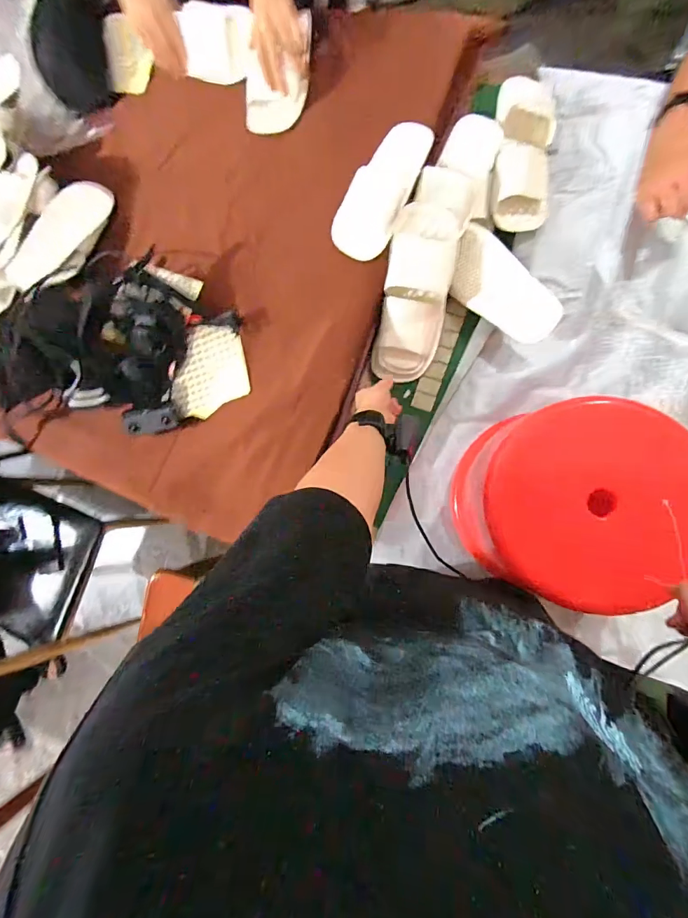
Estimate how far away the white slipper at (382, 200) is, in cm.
67.9
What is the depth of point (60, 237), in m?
0.76
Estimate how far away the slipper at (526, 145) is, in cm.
71.7
